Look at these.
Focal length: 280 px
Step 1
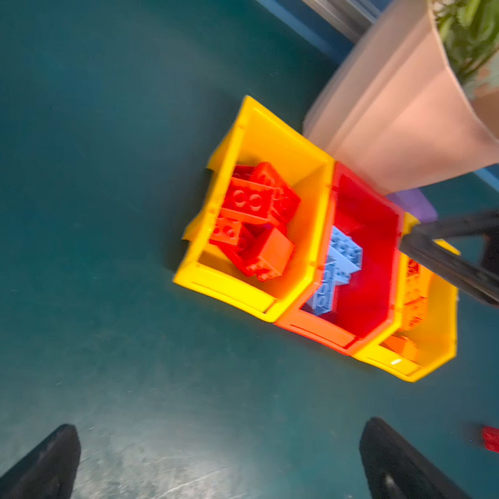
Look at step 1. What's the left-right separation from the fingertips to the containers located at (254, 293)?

right: 41 mm

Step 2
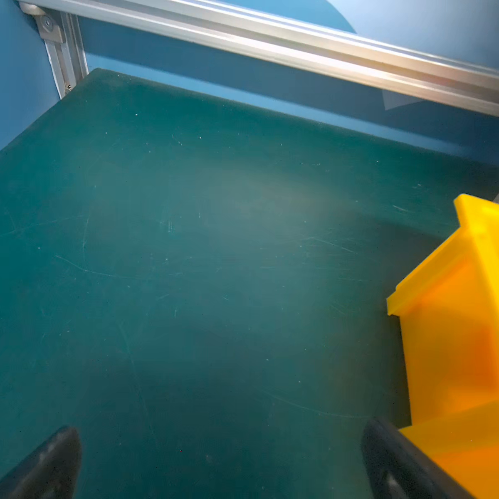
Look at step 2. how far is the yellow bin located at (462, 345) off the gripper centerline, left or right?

right: 125 mm

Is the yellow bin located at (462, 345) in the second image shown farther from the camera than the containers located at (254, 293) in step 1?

no

